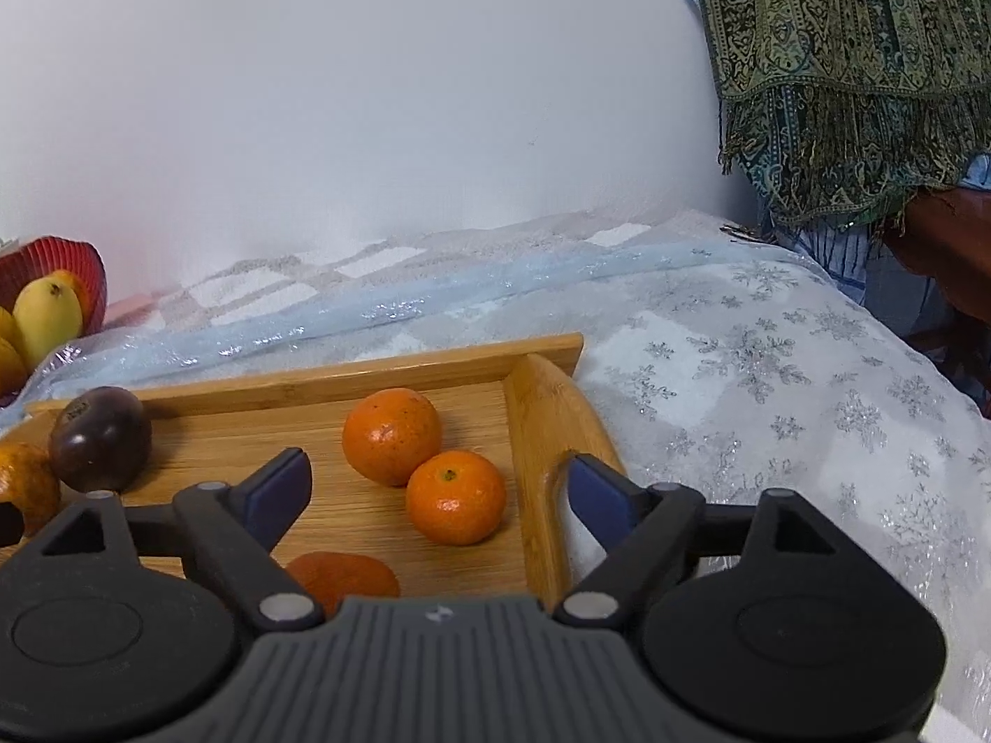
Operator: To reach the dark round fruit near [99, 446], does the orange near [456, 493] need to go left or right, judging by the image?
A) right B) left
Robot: B
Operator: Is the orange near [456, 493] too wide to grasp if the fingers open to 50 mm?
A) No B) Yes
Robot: A
